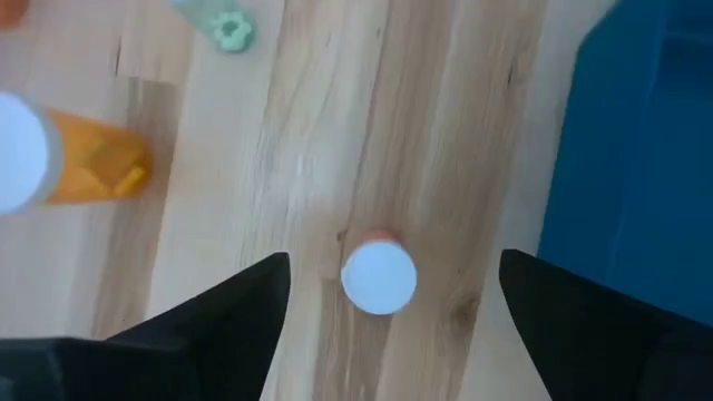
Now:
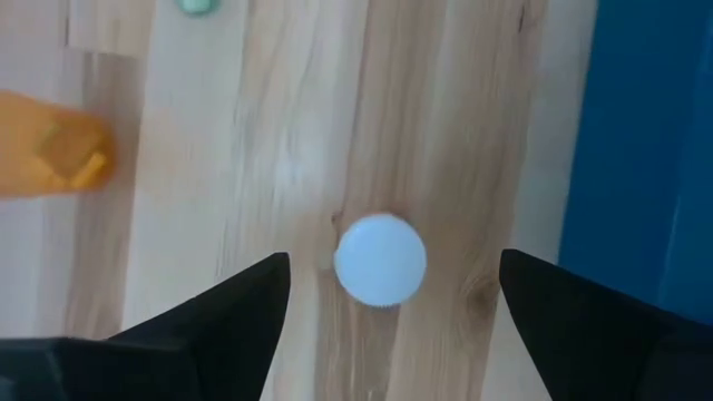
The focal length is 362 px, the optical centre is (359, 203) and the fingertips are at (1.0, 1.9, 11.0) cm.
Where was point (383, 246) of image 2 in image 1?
[381, 261]
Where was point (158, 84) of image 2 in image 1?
[194, 109]
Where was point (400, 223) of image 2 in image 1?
[396, 244]
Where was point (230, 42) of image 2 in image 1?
[258, 78]
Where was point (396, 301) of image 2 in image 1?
[389, 311]
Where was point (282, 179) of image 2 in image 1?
[296, 199]
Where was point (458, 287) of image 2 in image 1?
[443, 302]
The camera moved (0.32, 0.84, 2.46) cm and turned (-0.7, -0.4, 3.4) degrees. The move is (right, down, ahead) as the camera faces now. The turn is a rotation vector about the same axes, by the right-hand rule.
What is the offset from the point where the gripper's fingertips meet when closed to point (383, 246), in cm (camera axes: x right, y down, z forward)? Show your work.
In image 1: (381, 261)
Lens distortion: small
Without the rotation = (381, 261) rotated by (0.7, 0.4, -3.4) degrees = (387, 255)
Parallax in y = 255 − 246 = 9 px, too small to triangulate
Depth ≈ 9.8 cm
Right of the camera = (x − centre x) × depth ÷ focal length = (383 − 359) × 9.8 ÷ 362 = 0.6 cm
Down from the camera = (y − centre y) × depth ÷ focal length = (246 − 203) × 9.8 ÷ 362 = 1.2 cm
From the fingertips = (right, down, depth) − fingertips = (0.6, 1.2, 9.8) − (1.0, 1.9, 11.0) = (-0.4, -0.7, -1.2) cm
Between the fingers? maybe
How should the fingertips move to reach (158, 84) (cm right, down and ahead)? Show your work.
In image 1: (194, 109)
Lens distortion: small
Without the rotation = (194, 109) rotated by (0.7, 0.4, -3.4) degrees = (191, 114)
Parallax in x = 191 − 158 = 33 px
Pixels from centre = 191 − 359 = -168 px
Depth = (focal length × move right − pixels from centre × move ahead) ÷ parallax = (362 × 0.32 − (-168) × 2.46) ÷ 33 = (115.84 − (-413.28)) ÷ 33 = 529.12 ÷ 33 = 16.0 cm
Right of the camera ≈ -9.0 cm
Down from the camera ≈ -5.4 cm
From the fingertips = (right, down, depth) − fingertips = (-9.0, -5.4, 16.0) − (1.0, 1.9, 11.0) = (-10.0, -7.3, 5.0) cm
Between the fingers? no
